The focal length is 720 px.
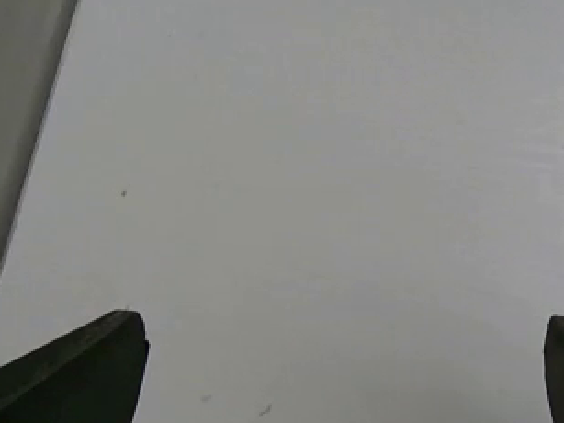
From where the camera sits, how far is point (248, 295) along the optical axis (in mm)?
374

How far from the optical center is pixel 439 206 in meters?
0.34

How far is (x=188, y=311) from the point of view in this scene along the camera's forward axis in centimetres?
38.7

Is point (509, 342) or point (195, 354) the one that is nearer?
point (509, 342)

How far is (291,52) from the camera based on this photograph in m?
0.39

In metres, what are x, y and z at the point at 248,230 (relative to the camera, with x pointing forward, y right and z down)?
(0.381, -0.016, 0.010)

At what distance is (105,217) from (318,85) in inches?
5.64

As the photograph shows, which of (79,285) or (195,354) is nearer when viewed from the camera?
(195,354)

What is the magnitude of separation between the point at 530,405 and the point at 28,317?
0.28m

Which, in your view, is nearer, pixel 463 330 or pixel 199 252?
pixel 463 330

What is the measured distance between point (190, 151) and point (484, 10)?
0.17m

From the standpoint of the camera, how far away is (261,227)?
0.38 m

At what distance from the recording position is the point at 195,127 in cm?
40.8

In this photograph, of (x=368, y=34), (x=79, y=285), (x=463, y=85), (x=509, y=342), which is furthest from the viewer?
(x=79, y=285)

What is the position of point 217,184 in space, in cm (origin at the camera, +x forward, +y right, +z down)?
(39.4, -3.3, -1.4)

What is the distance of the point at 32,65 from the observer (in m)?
0.51

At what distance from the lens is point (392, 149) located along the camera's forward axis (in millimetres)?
356

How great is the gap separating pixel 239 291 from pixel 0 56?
0.24 metres

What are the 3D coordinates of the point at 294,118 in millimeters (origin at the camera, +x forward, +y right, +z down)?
(382, 8, -48)

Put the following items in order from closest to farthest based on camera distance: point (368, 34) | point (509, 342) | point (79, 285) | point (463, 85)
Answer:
point (509, 342) < point (463, 85) < point (368, 34) < point (79, 285)

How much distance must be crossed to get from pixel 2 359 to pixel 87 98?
0.525ft

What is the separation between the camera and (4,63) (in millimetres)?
493

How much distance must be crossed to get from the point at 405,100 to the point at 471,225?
72 millimetres
